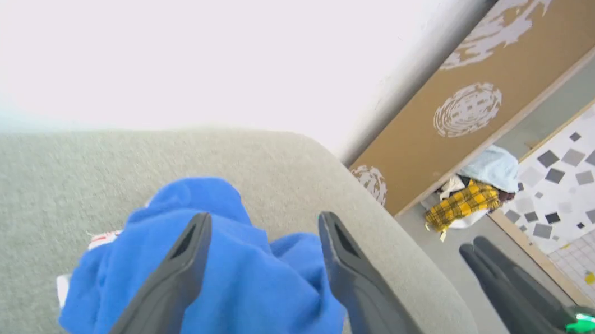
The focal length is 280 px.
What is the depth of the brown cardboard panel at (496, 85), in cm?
74.5
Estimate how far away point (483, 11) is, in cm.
77.3
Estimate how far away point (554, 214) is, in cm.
155.7
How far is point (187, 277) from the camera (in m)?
0.078
